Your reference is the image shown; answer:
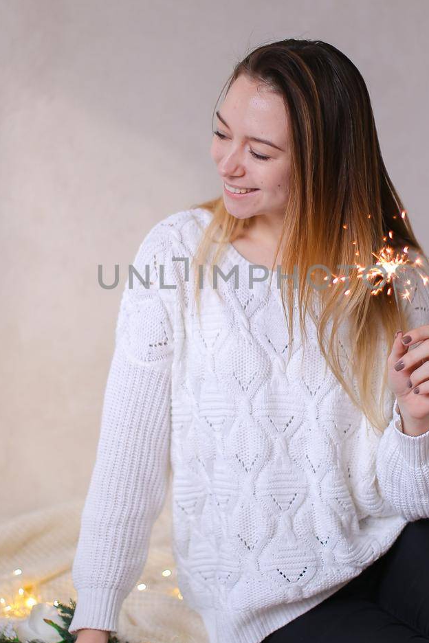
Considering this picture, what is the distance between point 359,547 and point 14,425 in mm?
1079

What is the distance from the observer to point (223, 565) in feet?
4.78

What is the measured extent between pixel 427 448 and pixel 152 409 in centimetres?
39

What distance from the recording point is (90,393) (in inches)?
93.0

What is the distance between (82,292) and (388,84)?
0.96m

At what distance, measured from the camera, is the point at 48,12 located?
215 cm

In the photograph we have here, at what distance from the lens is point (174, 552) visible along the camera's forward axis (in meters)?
1.55

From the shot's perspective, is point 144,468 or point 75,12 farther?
point 75,12

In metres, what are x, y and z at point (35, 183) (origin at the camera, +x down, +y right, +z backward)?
(-0.30, -0.39, -2.21)

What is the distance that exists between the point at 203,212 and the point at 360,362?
34cm

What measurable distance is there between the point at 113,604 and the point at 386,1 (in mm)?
1750

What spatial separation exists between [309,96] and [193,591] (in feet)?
2.46

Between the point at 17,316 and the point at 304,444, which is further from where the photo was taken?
the point at 17,316

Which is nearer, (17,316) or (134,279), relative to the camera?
(134,279)

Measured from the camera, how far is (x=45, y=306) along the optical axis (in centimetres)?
227

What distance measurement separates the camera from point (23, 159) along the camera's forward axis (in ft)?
7.16

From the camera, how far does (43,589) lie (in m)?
1.91

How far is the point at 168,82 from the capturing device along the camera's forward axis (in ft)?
7.52

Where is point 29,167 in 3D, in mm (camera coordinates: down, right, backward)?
(-335, -402, -2193)

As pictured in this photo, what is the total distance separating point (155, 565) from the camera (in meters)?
2.00

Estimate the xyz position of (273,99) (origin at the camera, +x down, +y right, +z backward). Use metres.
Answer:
(-0.30, 0.08, -1.35)
